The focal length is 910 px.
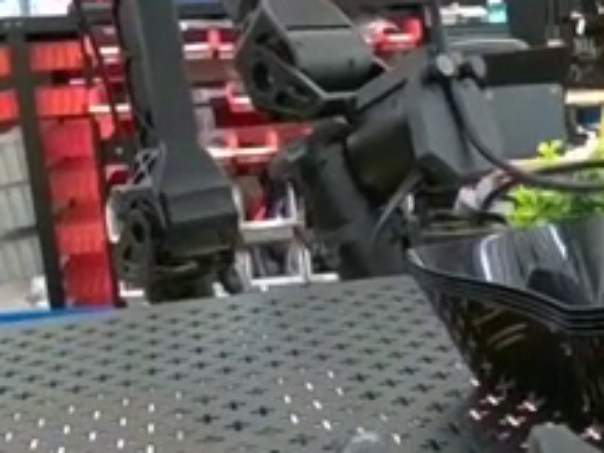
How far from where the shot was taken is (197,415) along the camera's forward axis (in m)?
0.258

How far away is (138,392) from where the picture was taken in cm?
27.6

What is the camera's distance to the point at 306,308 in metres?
0.344

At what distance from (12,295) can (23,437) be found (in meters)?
2.806

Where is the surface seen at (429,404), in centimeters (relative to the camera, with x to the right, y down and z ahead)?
(3.6, 5.0, 25.1)

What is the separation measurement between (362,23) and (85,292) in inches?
44.25

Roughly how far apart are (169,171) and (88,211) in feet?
6.714

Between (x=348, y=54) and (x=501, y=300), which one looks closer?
(x=501, y=300)

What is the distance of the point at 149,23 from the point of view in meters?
0.694

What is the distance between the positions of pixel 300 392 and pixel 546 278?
8.8 cm

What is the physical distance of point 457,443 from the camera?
0.743 feet

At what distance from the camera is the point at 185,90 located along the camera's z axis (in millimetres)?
707

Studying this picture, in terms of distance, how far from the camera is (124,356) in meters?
0.310

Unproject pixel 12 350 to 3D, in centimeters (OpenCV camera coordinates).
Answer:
(-10.0, 4.4, 31.8)

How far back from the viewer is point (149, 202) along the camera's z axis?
2.273ft

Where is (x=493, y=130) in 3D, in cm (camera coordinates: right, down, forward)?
(11.2, -5.5, 52.7)

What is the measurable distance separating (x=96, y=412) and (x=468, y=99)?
32.9 cm

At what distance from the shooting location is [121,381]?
28.7 centimetres

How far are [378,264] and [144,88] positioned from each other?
0.833ft
